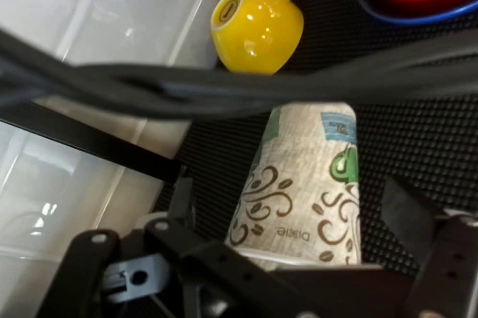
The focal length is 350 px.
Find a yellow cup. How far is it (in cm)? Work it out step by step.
Pixel: (257, 18)
Edge pixels: (211, 29), (303, 21)
Size in the image = √((303 − 211)² + (29 − 21)²) = 92 px
Real size ≈ 9.0 cm
Distance = focal length × real size ÷ size in the image = 350 × 9.0 ÷ 92 = 34.2 cm
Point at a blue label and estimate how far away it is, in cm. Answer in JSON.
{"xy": [338, 122], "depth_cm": 22.4}
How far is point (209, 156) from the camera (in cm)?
37.4
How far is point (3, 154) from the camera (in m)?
0.327
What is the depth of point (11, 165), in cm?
33.3
